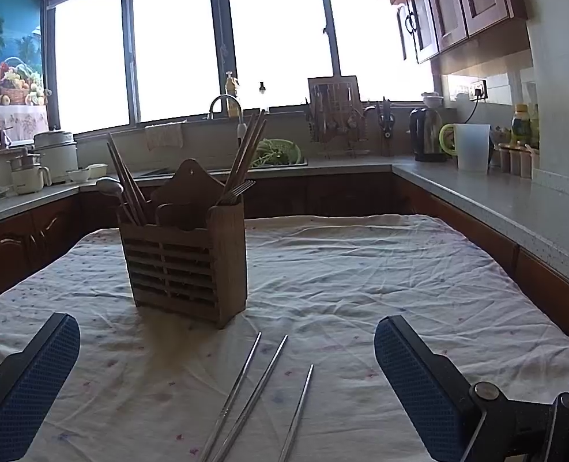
<question>From the viewpoint of this shot, is pixel (295, 329) under 200 millimetres away?</question>
<answer>No</answer>
<question>Between pixel (109, 264) and pixel (281, 19), which is nearer the lens?</question>
<answer>Of pixel (281, 19) and pixel (109, 264), nearest the camera position is pixel (109, 264).</answer>
<question>Could you estimate how far pixel (157, 10) is from the camera? (in millimetres)</question>
<answer>The picture puts pixel (157, 10) at a depth of 1923 millimetres.</answer>
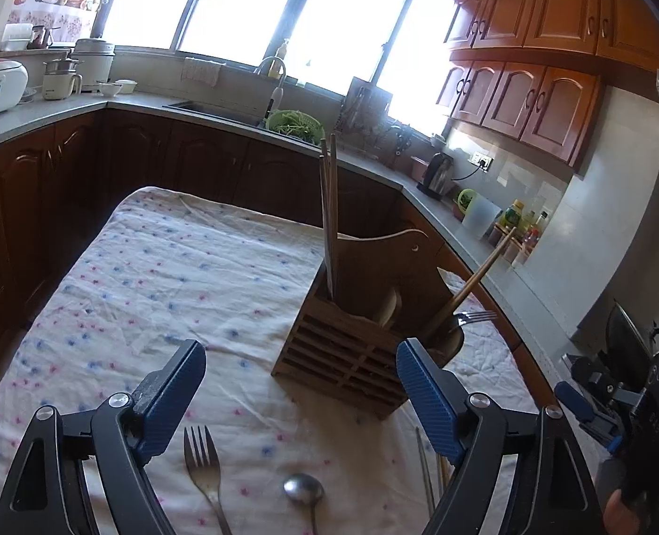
<question>From the viewpoint of this shot, is pixel (231, 279) under 540 millimetres away?</question>
<answer>Yes</answer>
<question>Between pixel (92, 197) and pixel (223, 390), which is nearer the lens?</question>
<answer>Of pixel (223, 390) and pixel (92, 197), nearest the camera position is pixel (223, 390).</answer>
<question>Could you estimate how far pixel (251, 148) is from the camera? (in millimetres)</question>
<answer>The picture puts pixel (251, 148) at a depth of 1099 millimetres.</answer>
